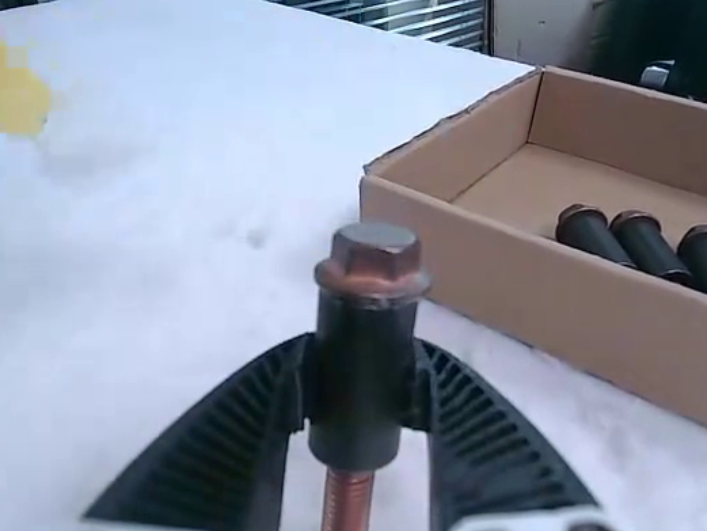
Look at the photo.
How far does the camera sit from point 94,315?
220 millimetres
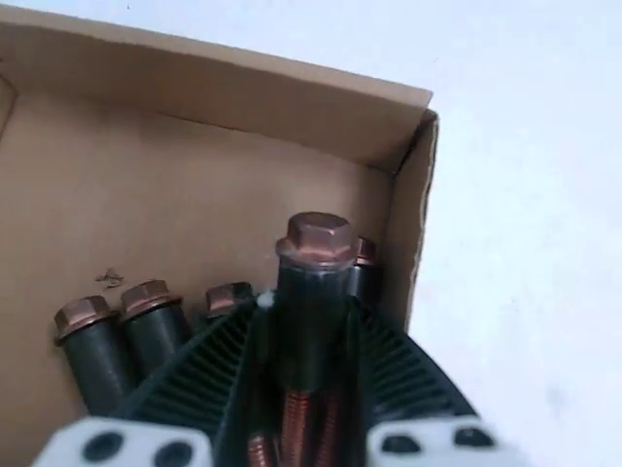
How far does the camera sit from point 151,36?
140 millimetres
